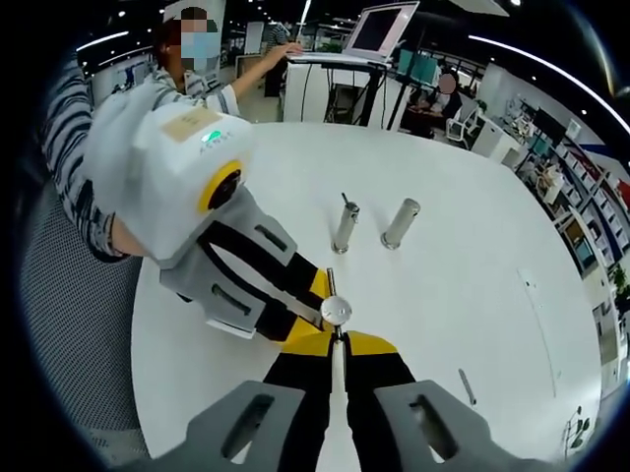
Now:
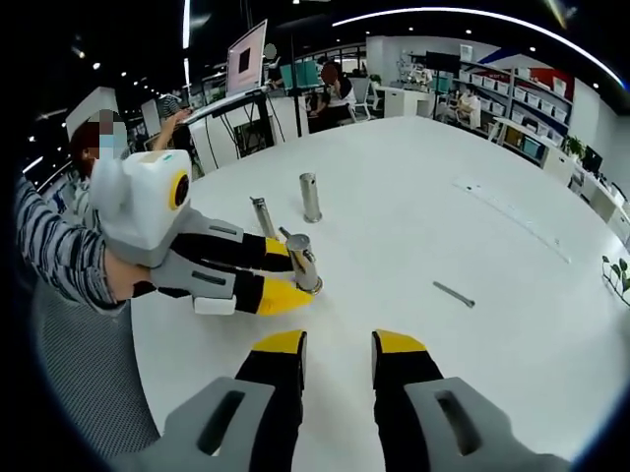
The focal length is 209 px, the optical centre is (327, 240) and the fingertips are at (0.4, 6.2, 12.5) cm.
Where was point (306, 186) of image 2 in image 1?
[405, 212]
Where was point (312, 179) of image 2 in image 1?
[416, 211]
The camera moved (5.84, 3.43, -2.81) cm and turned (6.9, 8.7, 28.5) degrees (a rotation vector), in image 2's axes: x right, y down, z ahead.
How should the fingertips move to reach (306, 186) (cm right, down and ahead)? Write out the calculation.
Same point in image 1: (405, 212)
Lens distortion: too large to triangulate
Depth by eye ≈ 24.0 cm
Right of the camera ≈ -2.6 cm
Down from the camera ≈ -6.4 cm
Offset = (right, down, depth) - fingertips = (-2.6, -6.4, 24.0) - (0.4, 6.2, 12.5) = (-3.0, -12.6, 11.5) cm
Between the fingers? no
